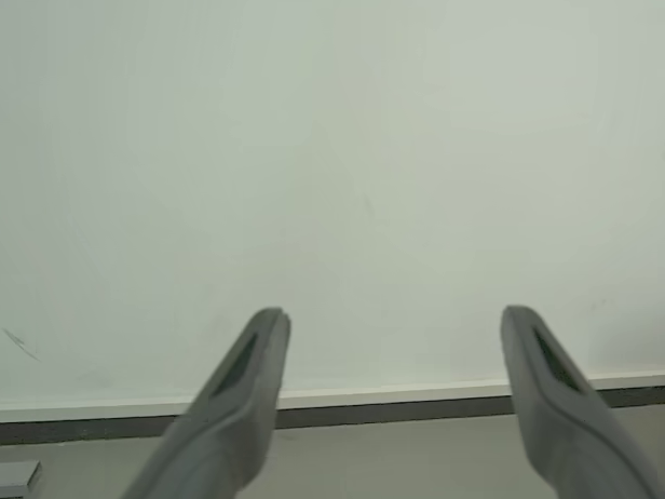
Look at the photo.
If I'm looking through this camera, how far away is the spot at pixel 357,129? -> Depth: 0.659 m.
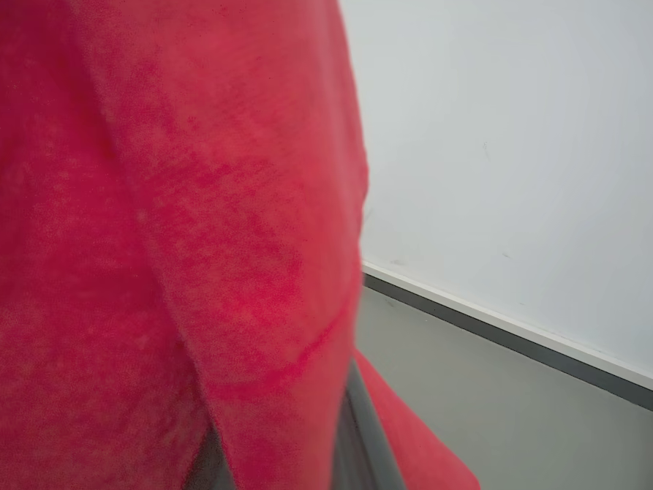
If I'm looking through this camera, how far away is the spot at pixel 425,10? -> Depth: 0.571 m.
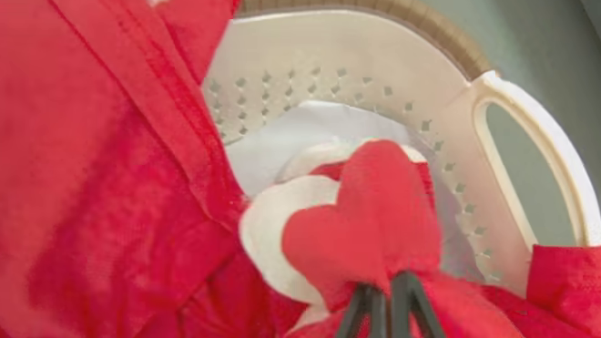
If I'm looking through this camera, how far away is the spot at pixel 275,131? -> Depth: 0.260 m.
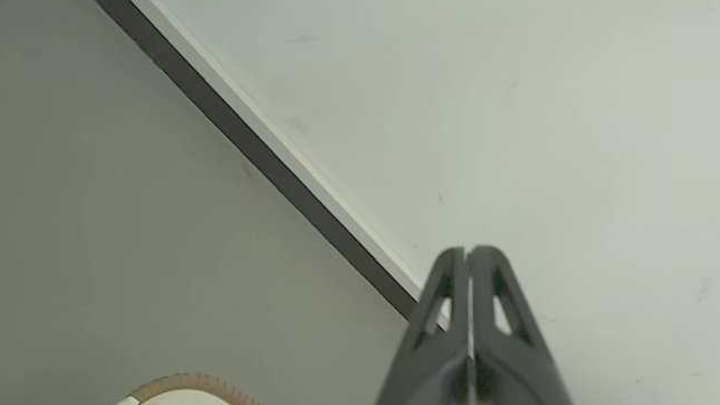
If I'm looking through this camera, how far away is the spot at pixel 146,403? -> Depth: 0.417 m.
